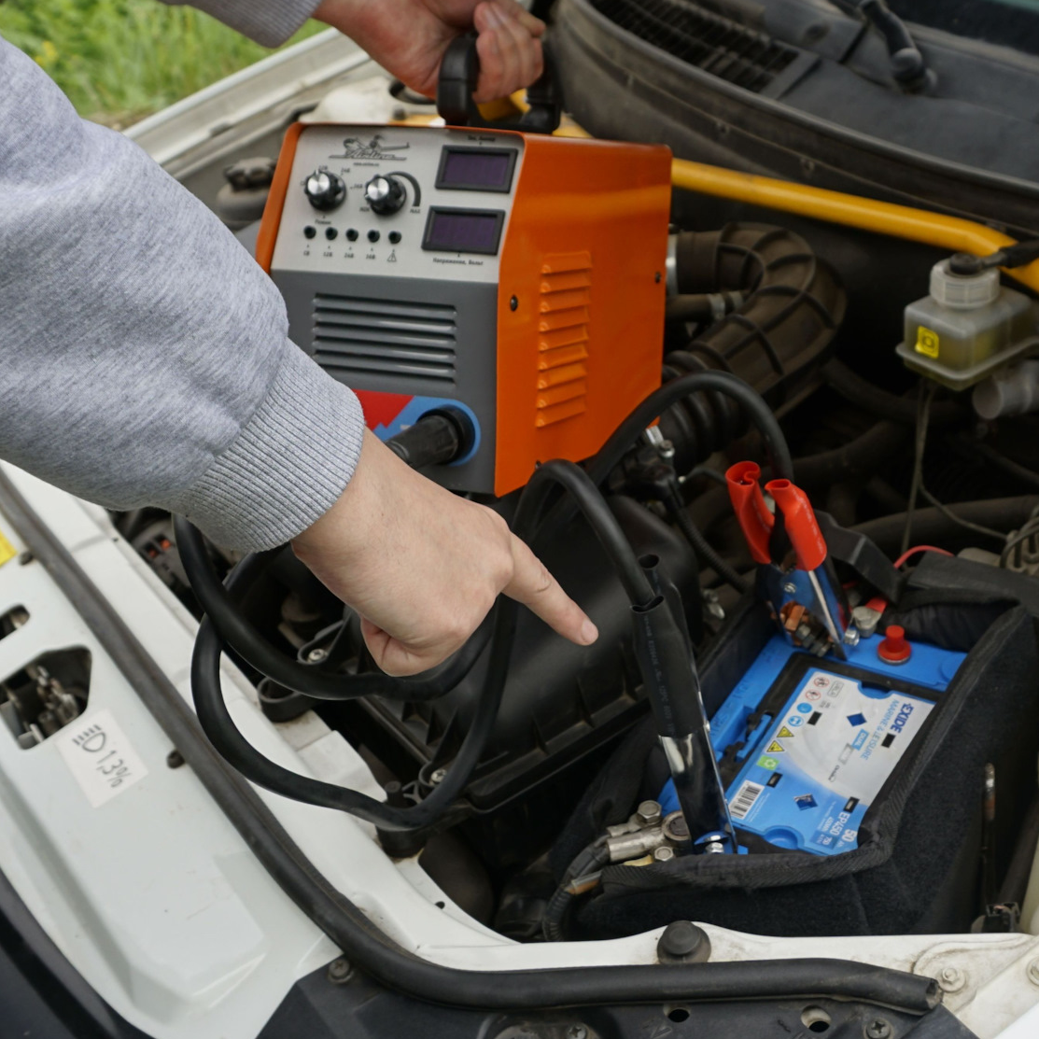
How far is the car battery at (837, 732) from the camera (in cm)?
120.9
